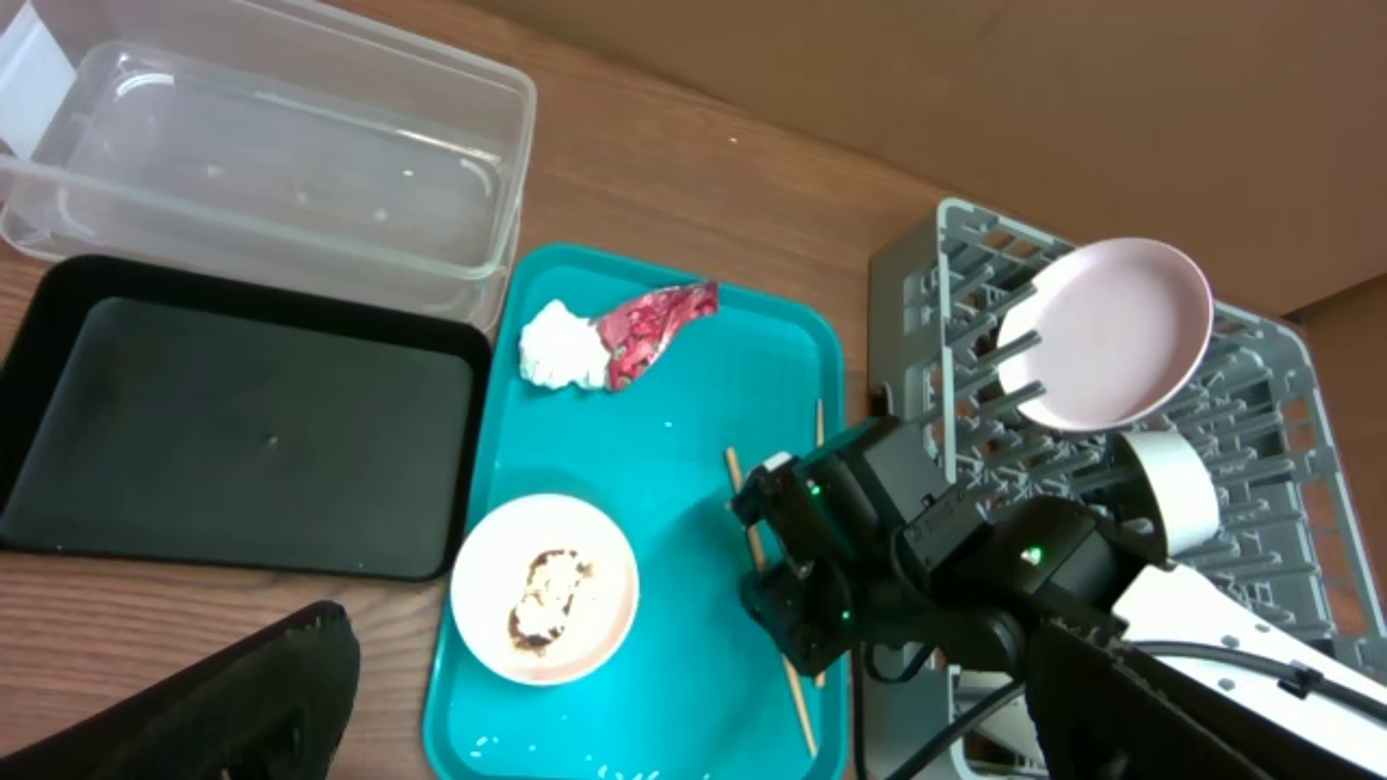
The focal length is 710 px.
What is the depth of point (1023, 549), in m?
0.319
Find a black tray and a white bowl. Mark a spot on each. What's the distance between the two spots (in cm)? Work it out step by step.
Black tray: at (243, 419), depth ≈ 46.8 cm
White bowl: at (547, 521), depth ≈ 48.7 cm
Gap across the image ≈ 21.2 cm
Depth gap = 48.7 - 46.8 = 1.9 cm
Straight-line distance = √(gap across the image² + depth gap²) = √(21.2² + 1.9²) = 21.3 cm
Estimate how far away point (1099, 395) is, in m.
0.606
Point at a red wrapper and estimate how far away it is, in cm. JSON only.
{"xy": [638, 328], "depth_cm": 55.8}
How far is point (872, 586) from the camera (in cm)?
38.3
